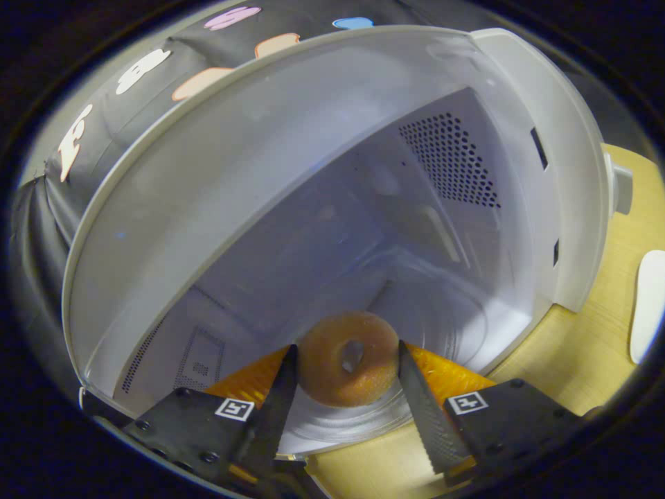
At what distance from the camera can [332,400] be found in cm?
10.1

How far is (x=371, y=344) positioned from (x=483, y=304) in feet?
0.36

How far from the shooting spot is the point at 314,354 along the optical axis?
11.9cm

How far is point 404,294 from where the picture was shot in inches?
8.58

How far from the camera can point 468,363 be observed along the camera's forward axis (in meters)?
0.12

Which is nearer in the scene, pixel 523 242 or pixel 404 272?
pixel 523 242

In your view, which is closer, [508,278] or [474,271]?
[508,278]

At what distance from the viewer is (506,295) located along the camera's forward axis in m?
0.13

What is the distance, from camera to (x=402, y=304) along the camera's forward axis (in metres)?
0.21

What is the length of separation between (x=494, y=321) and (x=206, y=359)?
29.8 cm

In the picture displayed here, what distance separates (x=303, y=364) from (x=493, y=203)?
0.15m

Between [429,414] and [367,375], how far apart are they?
0.173 feet

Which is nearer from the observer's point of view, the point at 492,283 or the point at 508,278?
the point at 508,278

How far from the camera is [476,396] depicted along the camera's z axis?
5.3 centimetres

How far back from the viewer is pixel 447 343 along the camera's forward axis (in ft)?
0.48

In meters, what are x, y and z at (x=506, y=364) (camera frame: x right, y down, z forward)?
(0.155, 0.117, 0.125)

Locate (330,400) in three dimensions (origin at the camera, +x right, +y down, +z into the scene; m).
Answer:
(-0.003, 0.101, 0.102)
